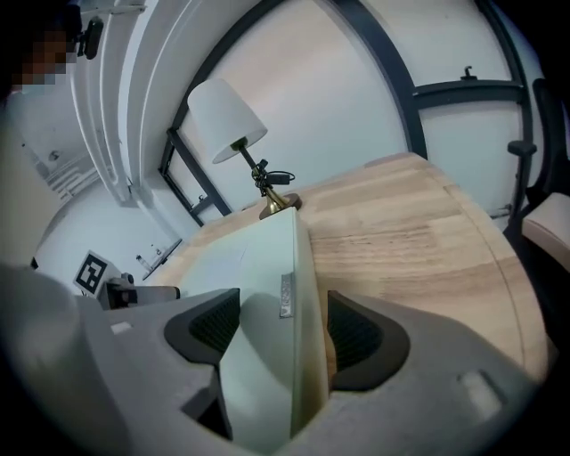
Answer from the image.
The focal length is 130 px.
Determine the distance from the small grey label strip at (287, 293) to the surface at (234, 261). Measure in inches. Answer in a sentence. A straight line from the small grey label strip at (287, 293) to the surface at (234, 261) would be 2.8 inches long.
Determine the distance from the surface at (290, 297) to the surface at (337, 335). Measure in inches. Answer in a sentence. A straight line from the surface at (290, 297) to the surface at (337, 335) would be 1.5 inches long.
Determine the distance from the surface at (203, 173) to the surface at (406, 172). Measure in inches. Answer in a sentence. A straight line from the surface at (203, 173) to the surface at (406, 172) would be 60.9 inches long.
Determine the distance from the surface at (389, 123) to the surface at (374, 301). Measure in inches. Answer in a sentence. A straight line from the surface at (389, 123) to the surface at (374, 301) would be 31.1 inches long.
